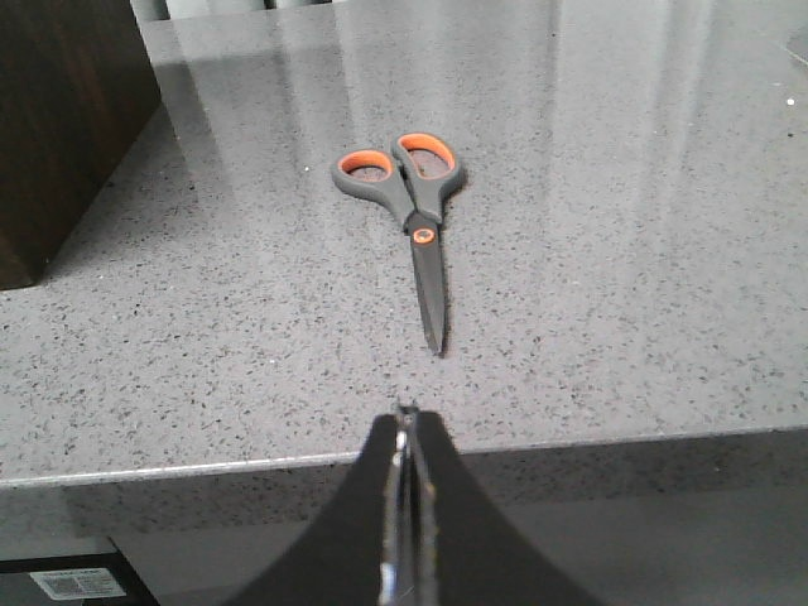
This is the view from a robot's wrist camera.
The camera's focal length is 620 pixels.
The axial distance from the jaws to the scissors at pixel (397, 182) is 26.6 centimeters.
